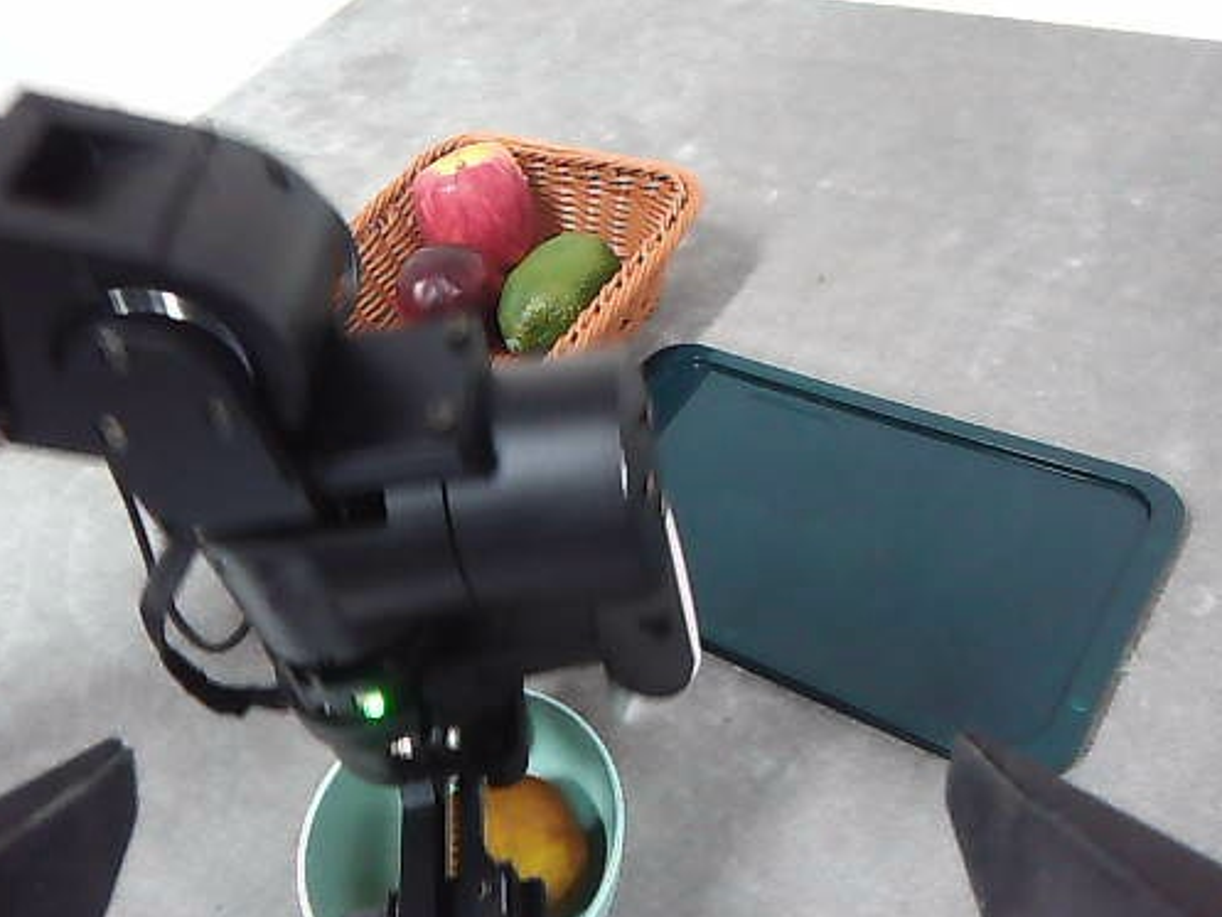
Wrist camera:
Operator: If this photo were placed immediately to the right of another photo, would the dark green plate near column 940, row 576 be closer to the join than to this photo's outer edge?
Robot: No
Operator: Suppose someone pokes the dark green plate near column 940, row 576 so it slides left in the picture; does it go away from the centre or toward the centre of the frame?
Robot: Toward the centre
